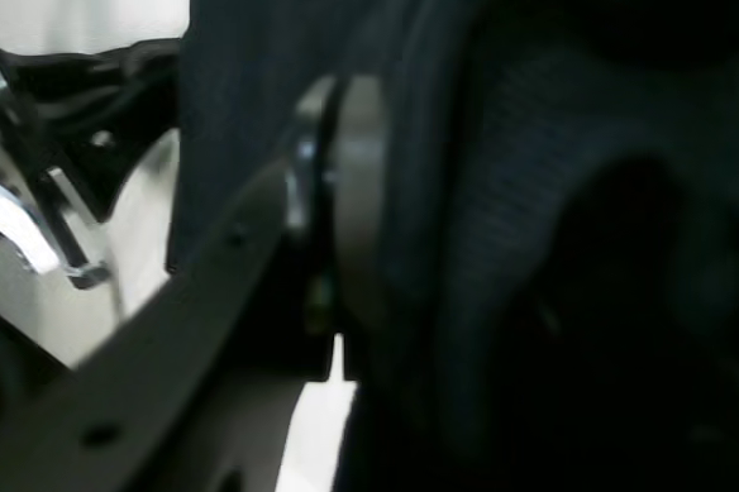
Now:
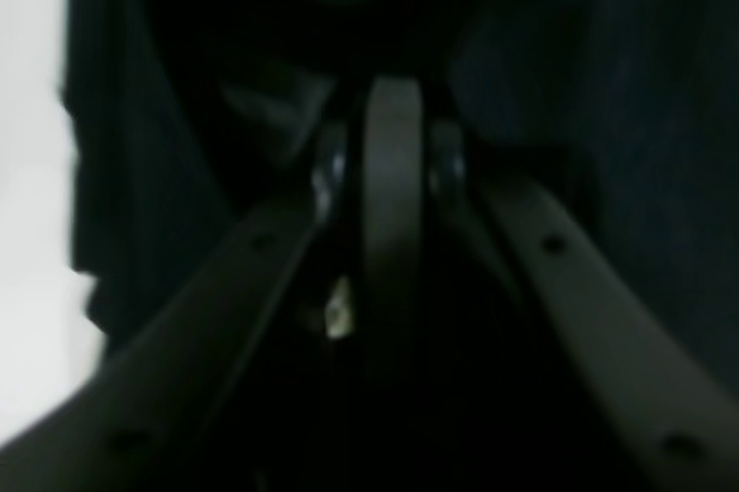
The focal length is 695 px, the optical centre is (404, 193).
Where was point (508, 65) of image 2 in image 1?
[321, 22]
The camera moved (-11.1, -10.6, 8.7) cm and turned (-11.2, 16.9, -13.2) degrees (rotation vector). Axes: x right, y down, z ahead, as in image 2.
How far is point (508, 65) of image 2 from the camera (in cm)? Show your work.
Match in image 1: (321, 22)
Lens distortion: small
Corrected for the turn = (321, 22) rotated by (11.2, -16.9, 13.2) degrees = (152, -195)
Parallax in x = 152 - 508 = -356 px
Pixels from centre = 152 - 404 = -252 px
Depth = (focal length * move right - pixels from centre * move ahead) / parallax = (695 * (-11.1) - (-252) * 8.7) / (-356) = (-7714.5 - (-2192.4)) / (-356) = -5522.1 / (-356) = 15.5 cm
